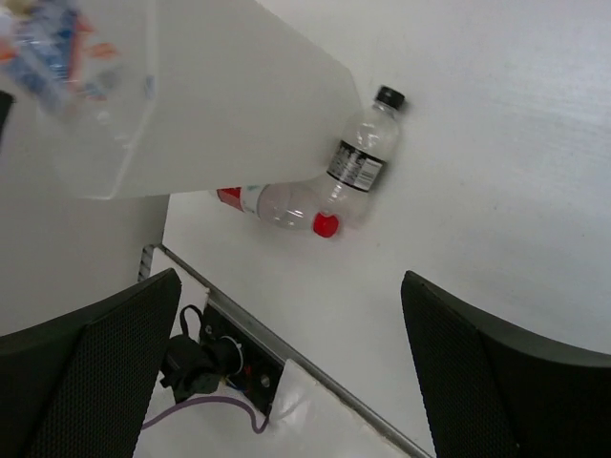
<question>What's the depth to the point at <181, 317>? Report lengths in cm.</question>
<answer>71.6</answer>
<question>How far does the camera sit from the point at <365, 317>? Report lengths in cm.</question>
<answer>47.8</answer>
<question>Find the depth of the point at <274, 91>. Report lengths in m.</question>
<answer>0.326</answer>
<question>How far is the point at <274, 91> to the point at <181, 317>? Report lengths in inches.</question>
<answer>20.7</answer>
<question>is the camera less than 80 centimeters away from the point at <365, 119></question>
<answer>yes</answer>
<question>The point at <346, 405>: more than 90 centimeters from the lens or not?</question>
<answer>no</answer>
